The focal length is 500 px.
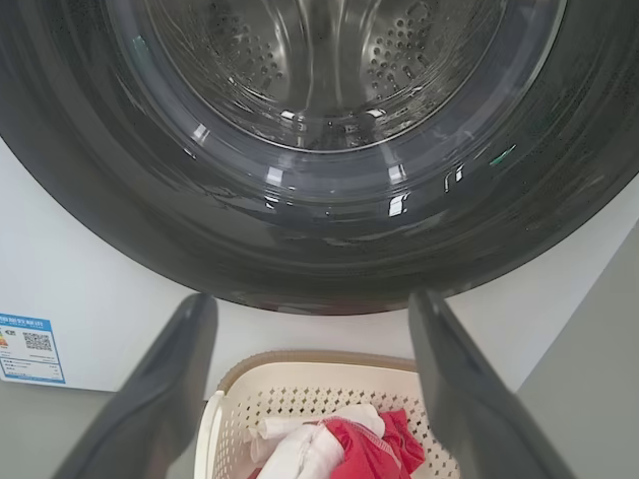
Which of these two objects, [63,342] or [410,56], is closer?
[410,56]

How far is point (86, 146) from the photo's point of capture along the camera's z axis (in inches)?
13.58

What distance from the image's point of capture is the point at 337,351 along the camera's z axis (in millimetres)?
518

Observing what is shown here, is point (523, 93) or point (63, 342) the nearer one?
point (523, 93)

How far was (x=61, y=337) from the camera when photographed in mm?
510

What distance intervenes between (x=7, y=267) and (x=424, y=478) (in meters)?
0.48

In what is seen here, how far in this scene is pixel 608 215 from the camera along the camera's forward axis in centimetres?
42.1

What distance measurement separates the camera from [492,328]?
1.655ft

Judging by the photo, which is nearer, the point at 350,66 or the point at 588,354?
the point at 350,66

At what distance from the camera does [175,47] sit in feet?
1.17

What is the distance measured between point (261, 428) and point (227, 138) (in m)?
0.27

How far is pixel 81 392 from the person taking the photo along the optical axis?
0.58 meters

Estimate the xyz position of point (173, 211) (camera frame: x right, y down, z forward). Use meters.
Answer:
(-0.113, -0.021, 0.383)

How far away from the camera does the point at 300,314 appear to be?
443 mm

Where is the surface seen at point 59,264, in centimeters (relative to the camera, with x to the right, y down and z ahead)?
(-23.7, 2.3, 44.8)

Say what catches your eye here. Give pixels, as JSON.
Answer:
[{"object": "machine", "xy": [595, 230]}]

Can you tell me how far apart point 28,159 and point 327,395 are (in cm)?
35.8

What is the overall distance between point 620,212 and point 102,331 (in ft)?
1.63
